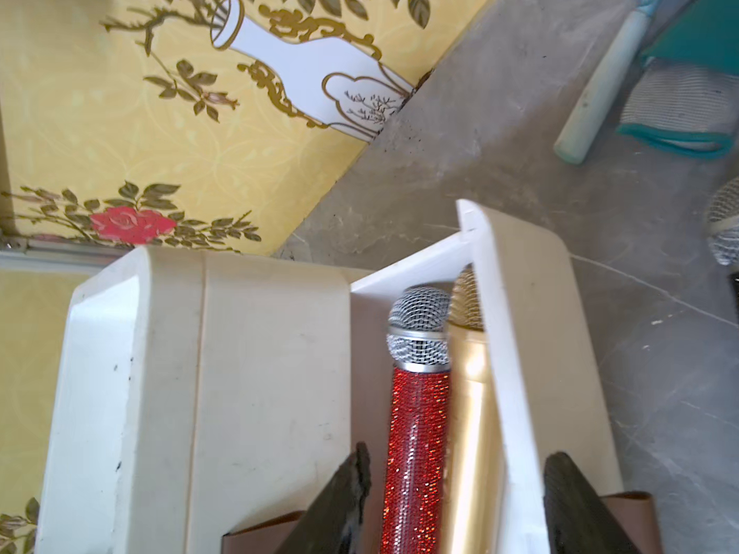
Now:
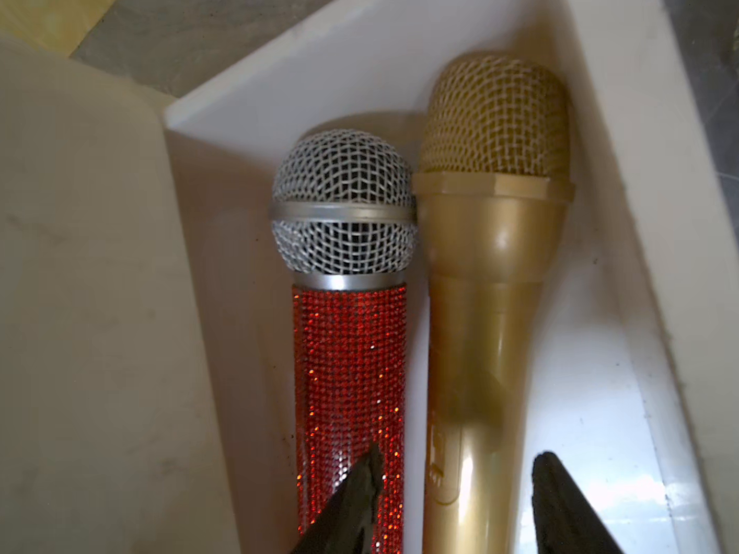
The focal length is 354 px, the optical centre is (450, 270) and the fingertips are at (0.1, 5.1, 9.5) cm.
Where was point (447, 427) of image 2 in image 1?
[458, 454]
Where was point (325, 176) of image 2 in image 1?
[407, 316]
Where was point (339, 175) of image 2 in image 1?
[413, 316]
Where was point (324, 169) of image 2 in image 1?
[407, 312]
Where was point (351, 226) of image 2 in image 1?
[415, 341]
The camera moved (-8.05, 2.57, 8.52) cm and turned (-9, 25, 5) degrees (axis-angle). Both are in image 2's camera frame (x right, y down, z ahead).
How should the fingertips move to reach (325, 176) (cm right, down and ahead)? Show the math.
In image 1: (407, 316)
Lens distortion: small, but non-square pixels can throw off triangulation
Estimated depth ≈ 11.0 cm
Right of the camera ≈ -3.9 cm
Down from the camera ≈ -2.7 cm
Offset = (right, down, depth) - fingertips = (-3.9, -2.7, 11.0) - (0.1, 5.1, 9.5) = (-4.0, -7.8, 1.5) cm
Between the fingers? no
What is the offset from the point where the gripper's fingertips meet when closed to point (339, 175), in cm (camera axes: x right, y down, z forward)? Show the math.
In image 1: (413, 316)
Lens distortion: small
With the camera's turn undone = (413, 316) rotated by (9, -25, -5) degrees = (241, 273)
Disparity in x = 241 - 339 = -98 px
Pixels from centre = 241 - 450 = -209 px
Depth = (focal length · move right - pixels from centre · move ahead) / disparity = (354 · (-8.05) - (-209) · 8.52) / (-98) = (-2849.7 - (-1780.68)) / (-98) = -1069.02 / (-98) = 10.9 cm
Right of the camera = (x - centre x) · depth / focal length = (339 - 450) · 10.9 / 354 = -3.4 cm
Down from the camera = (y - centre y) · depth / focal length = (175 - 270) · 10.9 / 354 = -2.9 cm
Offset = (right, down, depth) - fingertips = (-3.4, -2.9, 10.9) - (0.1, 5.1, 9.5) = (-3.5, -8.0, 1.4) cm
Between the fingers? no
